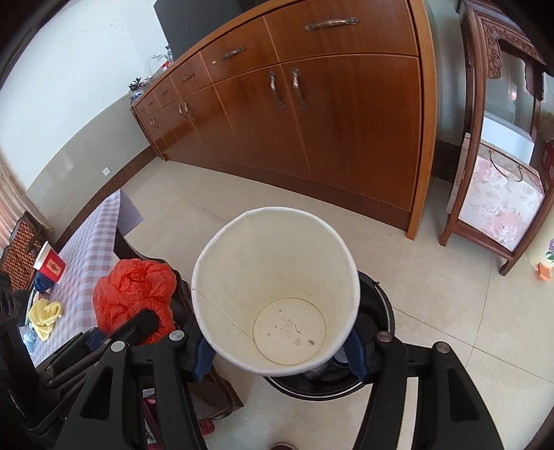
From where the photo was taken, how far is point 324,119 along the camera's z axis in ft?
1.75

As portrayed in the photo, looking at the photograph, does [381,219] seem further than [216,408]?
Yes

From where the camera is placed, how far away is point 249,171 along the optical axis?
3.426 ft

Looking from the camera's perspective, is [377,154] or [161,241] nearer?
[377,154]

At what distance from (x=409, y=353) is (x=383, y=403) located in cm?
3.3

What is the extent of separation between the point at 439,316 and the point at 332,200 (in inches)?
22.33

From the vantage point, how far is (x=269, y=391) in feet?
1.48

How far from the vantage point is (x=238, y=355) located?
0.240ft

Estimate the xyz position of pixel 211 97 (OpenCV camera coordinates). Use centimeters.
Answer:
(-29.8, -61.7, 75.0)

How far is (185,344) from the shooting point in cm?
7.0

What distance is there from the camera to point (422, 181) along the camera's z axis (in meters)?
0.45

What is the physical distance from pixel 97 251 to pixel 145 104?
5.448 feet

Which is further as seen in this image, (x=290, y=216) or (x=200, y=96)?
(x=200, y=96)

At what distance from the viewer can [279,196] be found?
0.94 metres

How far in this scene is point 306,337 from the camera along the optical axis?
11.2cm

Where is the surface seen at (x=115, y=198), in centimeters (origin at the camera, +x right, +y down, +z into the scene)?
(-44.8, -10.9, 44.9)

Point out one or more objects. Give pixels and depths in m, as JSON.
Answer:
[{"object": "white paper cup", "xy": [277, 294], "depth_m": 0.126}]

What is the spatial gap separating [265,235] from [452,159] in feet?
3.20
